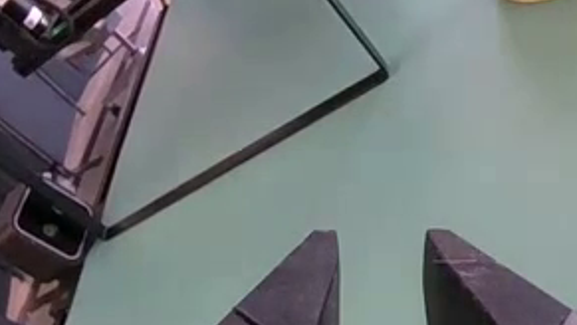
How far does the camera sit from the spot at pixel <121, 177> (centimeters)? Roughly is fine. 45
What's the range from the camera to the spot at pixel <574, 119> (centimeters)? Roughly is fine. 22
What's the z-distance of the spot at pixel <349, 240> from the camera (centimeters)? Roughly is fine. 26
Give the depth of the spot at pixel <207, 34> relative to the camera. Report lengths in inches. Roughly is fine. 21
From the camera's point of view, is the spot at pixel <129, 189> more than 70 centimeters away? No
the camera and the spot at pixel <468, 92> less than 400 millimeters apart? Yes
